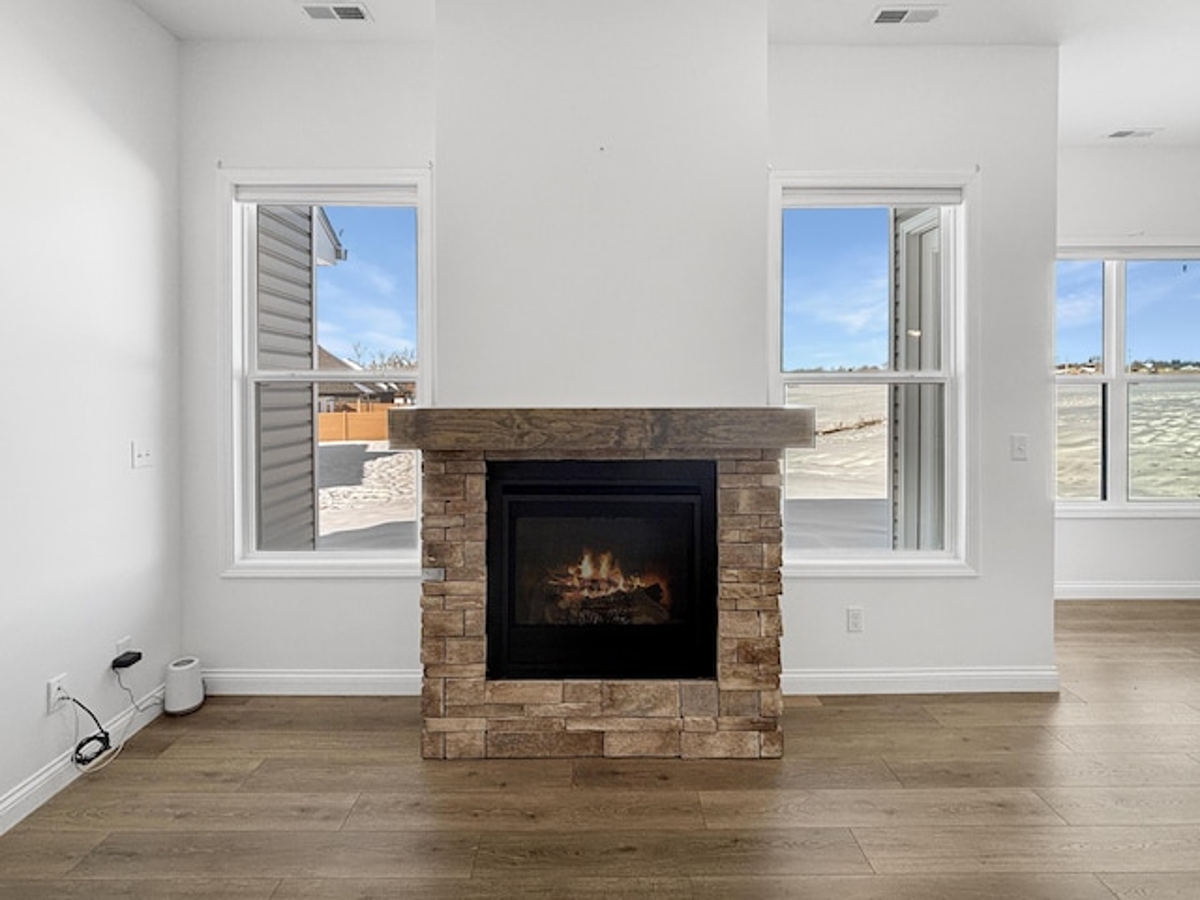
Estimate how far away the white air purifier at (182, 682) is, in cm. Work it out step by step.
Opposite edges: (184, 657), (184, 715)
Physical span ~ 23.8 cm
Span in the image = 715 - 657 = 58 px
Focal length ~ 850 px
Depth = focal length * physical span / span in the image = 850 * 23.8 / 58 = 348.8 cm
